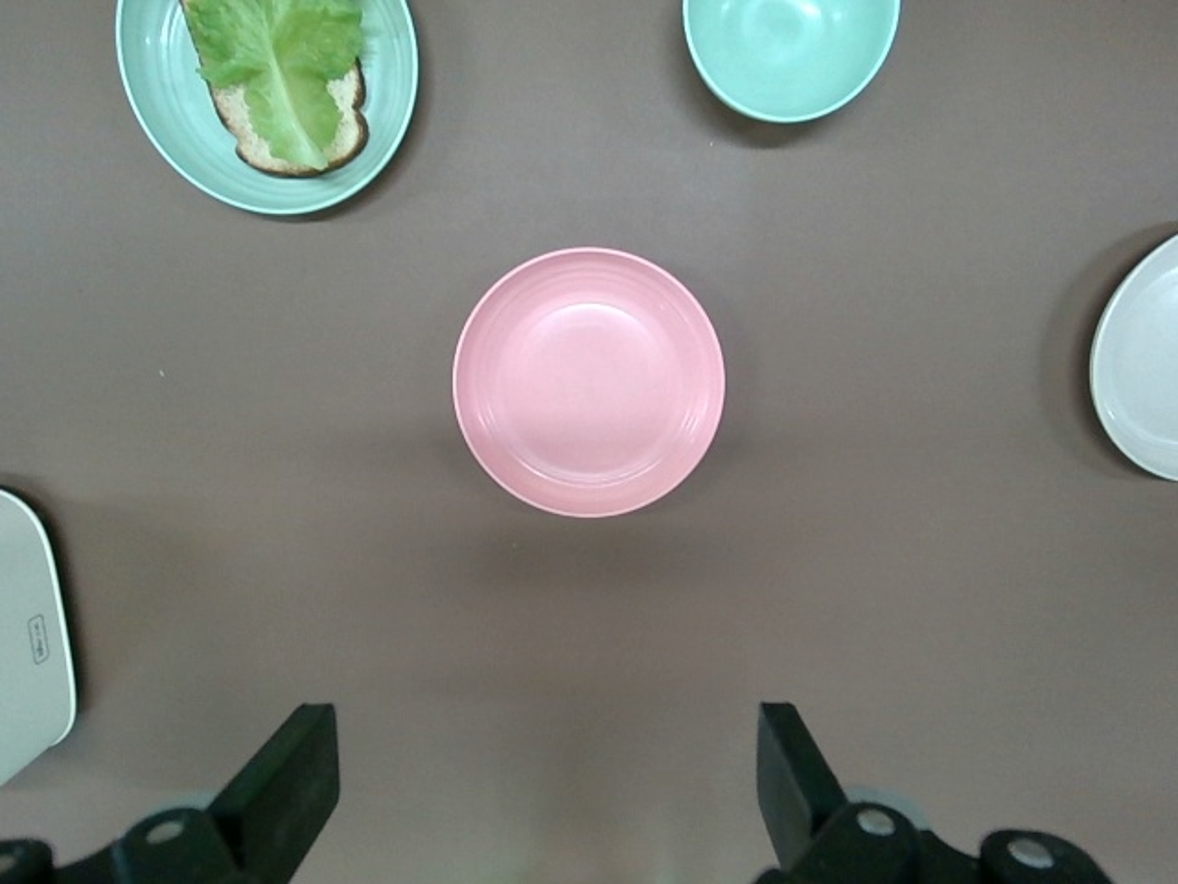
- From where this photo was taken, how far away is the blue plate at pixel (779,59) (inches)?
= 18.9
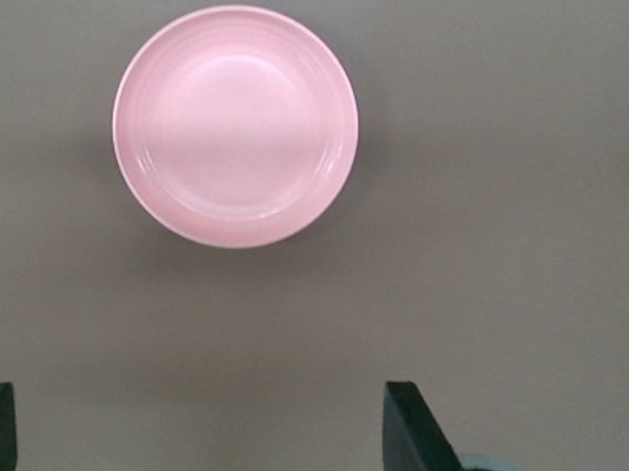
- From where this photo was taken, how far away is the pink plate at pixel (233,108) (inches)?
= 20.5
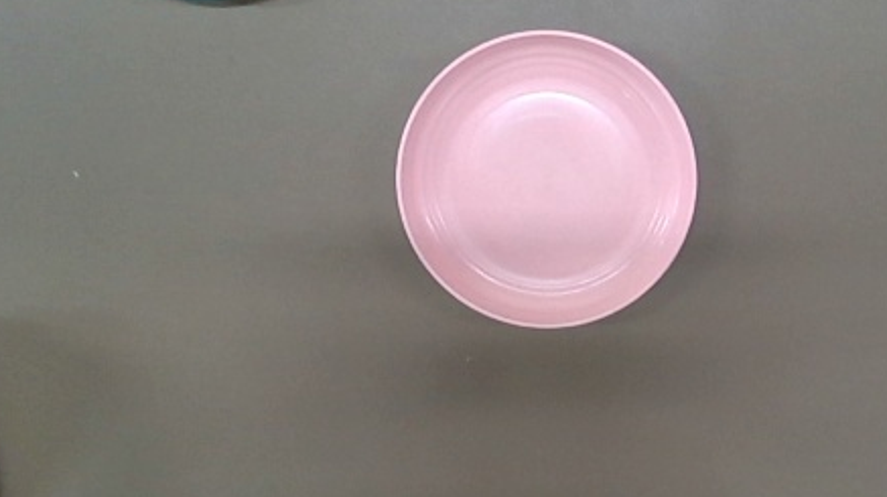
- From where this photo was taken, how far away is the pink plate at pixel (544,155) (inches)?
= 21.1
